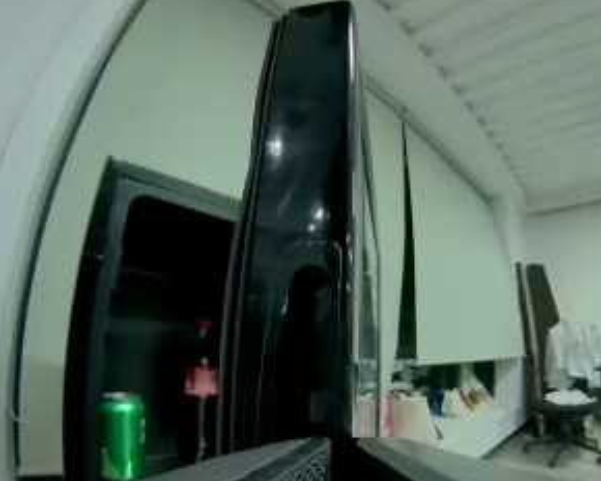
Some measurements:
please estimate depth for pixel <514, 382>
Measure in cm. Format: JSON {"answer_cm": 249.4}
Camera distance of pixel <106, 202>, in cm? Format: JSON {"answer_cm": 26.6}
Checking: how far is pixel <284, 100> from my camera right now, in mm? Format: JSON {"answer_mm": 137}
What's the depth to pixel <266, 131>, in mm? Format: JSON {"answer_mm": 133}
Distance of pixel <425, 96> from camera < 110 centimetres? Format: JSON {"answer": false}
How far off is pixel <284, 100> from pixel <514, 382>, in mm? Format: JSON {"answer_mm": 3504}
